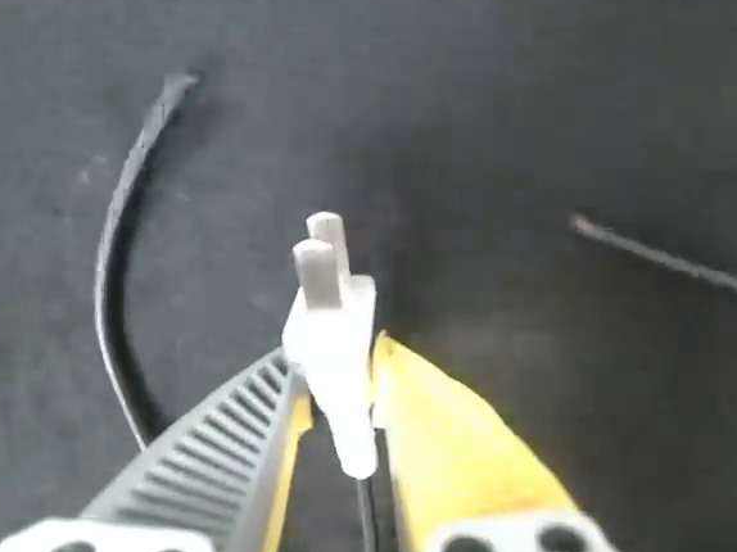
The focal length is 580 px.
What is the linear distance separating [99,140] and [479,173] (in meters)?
0.07

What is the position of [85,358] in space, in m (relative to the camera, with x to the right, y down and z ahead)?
(-0.059, 0.017, 0.122)

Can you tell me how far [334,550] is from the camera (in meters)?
0.14

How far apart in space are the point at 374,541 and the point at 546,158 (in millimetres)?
96

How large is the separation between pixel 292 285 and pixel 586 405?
0.224 ft

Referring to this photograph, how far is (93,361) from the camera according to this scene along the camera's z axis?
12.2 centimetres

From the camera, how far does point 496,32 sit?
0.322 ft

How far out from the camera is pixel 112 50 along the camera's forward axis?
0.10 metres

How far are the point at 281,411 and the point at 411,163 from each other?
0.164ft

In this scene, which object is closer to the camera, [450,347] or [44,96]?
[44,96]

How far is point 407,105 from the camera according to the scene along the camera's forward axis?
0.10 m

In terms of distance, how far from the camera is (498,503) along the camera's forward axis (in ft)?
0.27

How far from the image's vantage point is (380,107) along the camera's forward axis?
4.05 inches

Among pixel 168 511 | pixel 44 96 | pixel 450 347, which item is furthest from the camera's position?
pixel 450 347

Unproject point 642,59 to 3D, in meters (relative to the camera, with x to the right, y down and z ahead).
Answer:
(0.047, -0.037, 0.100)

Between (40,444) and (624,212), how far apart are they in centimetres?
13.2

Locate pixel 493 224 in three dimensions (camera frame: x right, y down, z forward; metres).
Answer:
(0.024, -0.010, 0.112)

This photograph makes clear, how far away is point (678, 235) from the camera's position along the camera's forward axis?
0.11 m

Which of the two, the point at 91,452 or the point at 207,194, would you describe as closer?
the point at 207,194

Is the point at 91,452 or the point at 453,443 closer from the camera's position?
the point at 453,443

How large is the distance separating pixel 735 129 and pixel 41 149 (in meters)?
0.12

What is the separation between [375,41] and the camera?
0.323 feet

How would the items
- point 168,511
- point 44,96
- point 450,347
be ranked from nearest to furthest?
point 168,511
point 44,96
point 450,347
